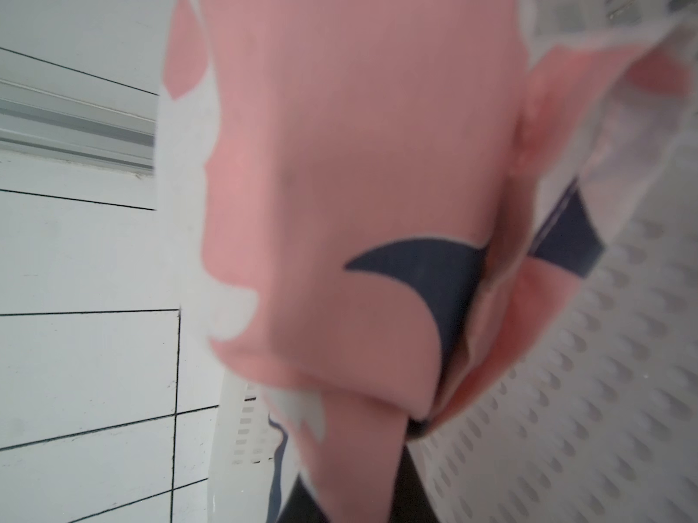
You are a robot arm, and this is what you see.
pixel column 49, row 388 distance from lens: 0.204 metres.
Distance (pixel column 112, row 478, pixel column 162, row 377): 0.067 metres.
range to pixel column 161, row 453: 0.229 metres.
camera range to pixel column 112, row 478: 0.215 metres.
